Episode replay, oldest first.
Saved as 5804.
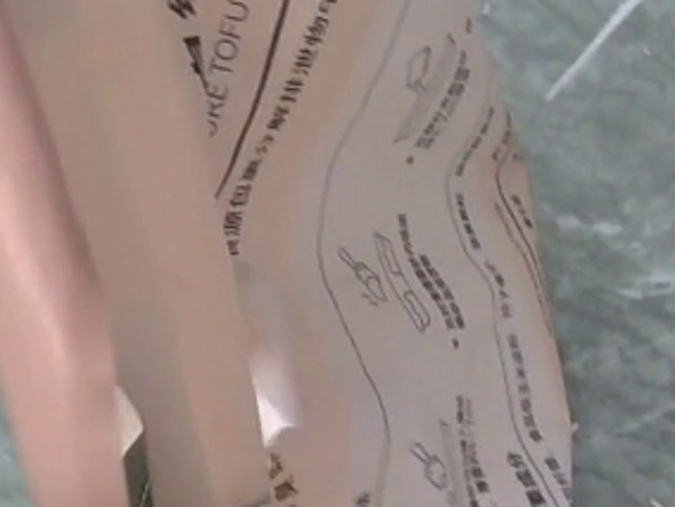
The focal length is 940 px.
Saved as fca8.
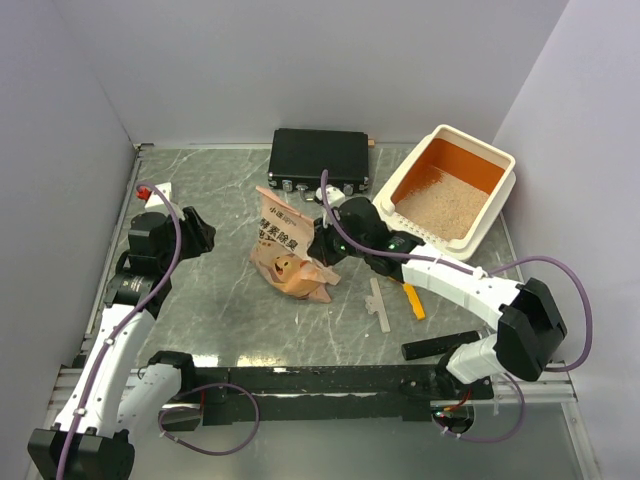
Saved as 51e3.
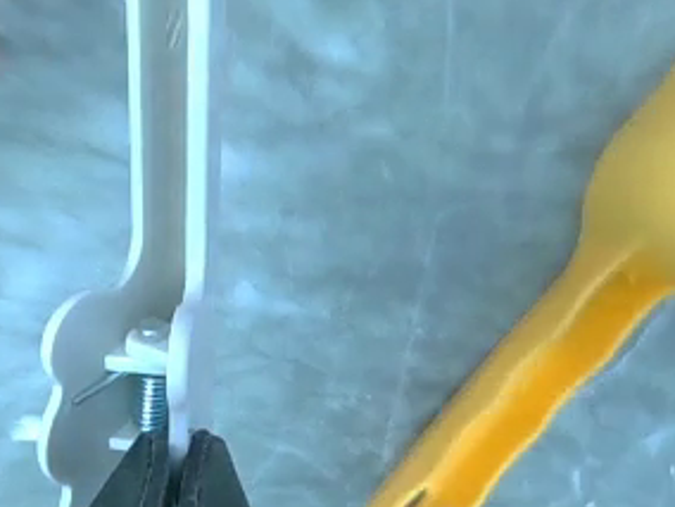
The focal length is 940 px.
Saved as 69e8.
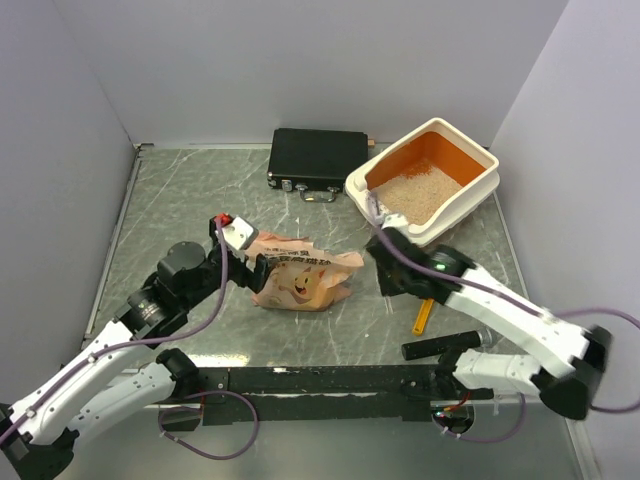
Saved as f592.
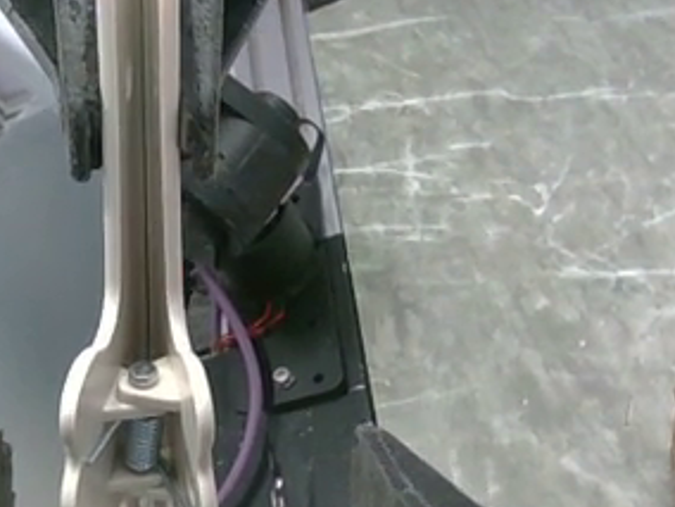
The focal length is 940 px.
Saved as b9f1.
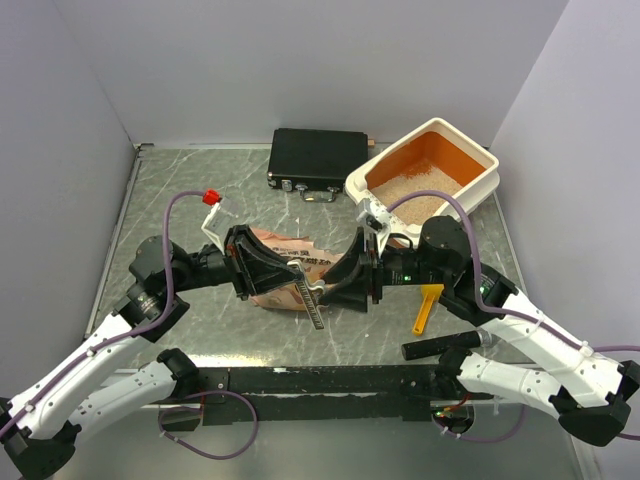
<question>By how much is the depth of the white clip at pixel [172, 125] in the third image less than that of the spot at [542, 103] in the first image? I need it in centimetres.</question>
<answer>17.4 cm</answer>
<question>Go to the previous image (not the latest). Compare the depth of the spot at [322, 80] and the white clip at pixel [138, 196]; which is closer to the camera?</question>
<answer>The white clip at pixel [138, 196]</answer>
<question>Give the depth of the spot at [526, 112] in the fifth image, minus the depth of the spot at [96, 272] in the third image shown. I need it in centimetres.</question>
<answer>34.7 cm</answer>
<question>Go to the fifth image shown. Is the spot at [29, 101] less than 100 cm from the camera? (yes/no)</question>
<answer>Yes</answer>
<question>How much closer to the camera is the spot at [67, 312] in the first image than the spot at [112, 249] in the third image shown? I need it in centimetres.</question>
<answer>21.7 cm</answer>
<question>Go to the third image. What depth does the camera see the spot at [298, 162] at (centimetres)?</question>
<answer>Approximately 28.6 cm</answer>
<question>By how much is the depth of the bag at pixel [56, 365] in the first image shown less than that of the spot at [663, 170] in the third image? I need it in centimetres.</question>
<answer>21.2 cm</answer>
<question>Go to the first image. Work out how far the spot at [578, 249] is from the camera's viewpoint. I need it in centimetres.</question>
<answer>Approximately 29.9 cm</answer>
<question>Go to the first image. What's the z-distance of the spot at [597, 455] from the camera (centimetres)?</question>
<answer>Approximately 28.8 cm</answer>
